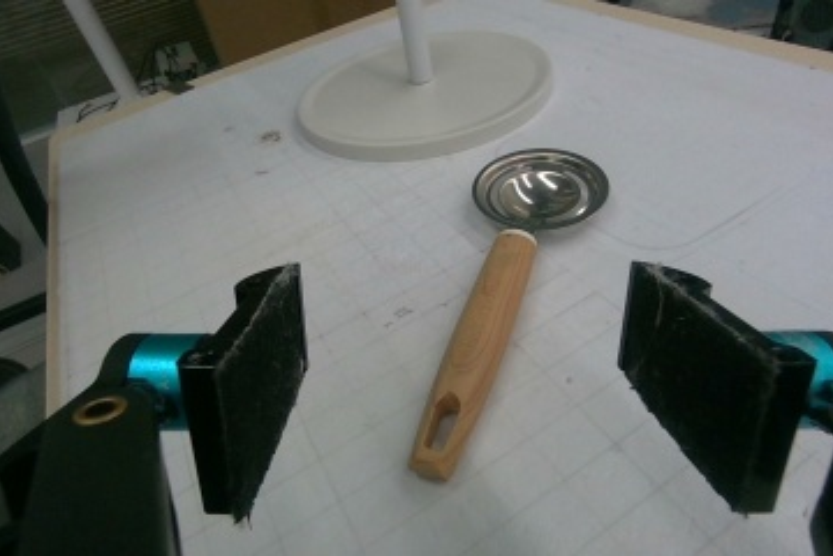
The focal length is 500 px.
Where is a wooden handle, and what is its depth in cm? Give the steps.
Location: (482, 334)
Edges: (450, 345), (498, 363)
Size in the image = sqrt((498 - 450)^2 + (363 - 345)^2) = 51 px
Physical size ≈ 2.0 cm
Distance from the camera = focal length * physical size / size in the image = 500 * 2.0 / 51 = 19.6 cm
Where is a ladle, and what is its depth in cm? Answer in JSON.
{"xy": [540, 188], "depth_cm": 27.4}
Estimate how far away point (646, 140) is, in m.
0.310
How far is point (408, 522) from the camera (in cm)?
17.2
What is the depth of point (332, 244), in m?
0.290
